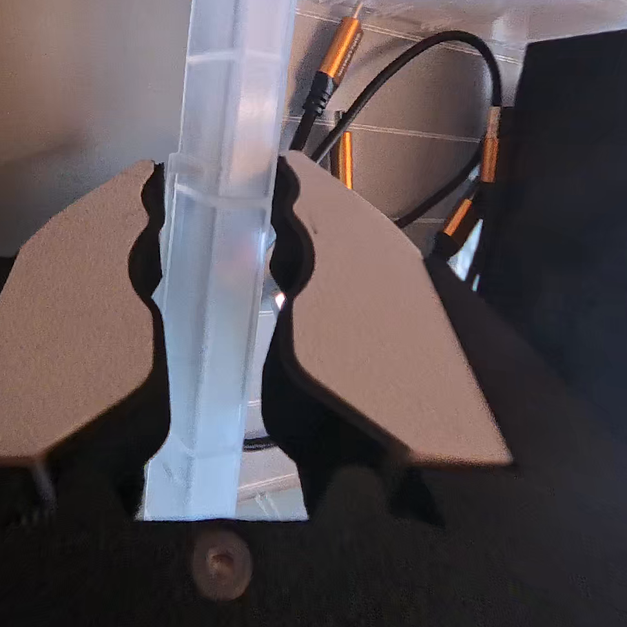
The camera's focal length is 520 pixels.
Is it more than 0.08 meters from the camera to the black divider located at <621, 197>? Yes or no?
Yes
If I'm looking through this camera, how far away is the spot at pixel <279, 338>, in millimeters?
Approximately 81 millimeters
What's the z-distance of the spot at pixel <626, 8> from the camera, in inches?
Approximately 6.7 inches
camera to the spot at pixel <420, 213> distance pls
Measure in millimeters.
Approximately 215 millimeters
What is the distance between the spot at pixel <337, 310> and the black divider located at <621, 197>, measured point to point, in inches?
Approximately 5.9 inches
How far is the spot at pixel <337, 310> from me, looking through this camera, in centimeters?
Approximately 8.7 centimeters
